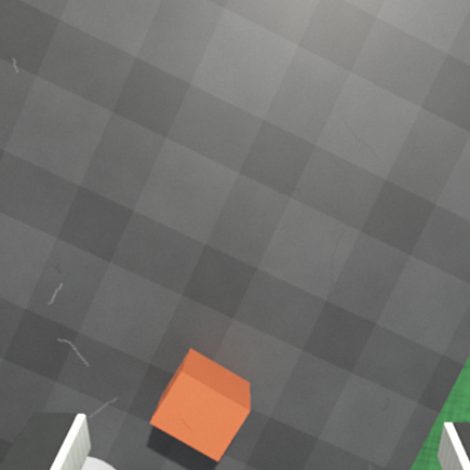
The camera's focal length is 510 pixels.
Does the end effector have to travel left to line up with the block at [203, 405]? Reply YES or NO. YES
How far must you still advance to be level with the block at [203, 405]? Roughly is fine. In the pointing direction, the distance still to close between the jaws and the block at [203, 405] is 0.07 meters.
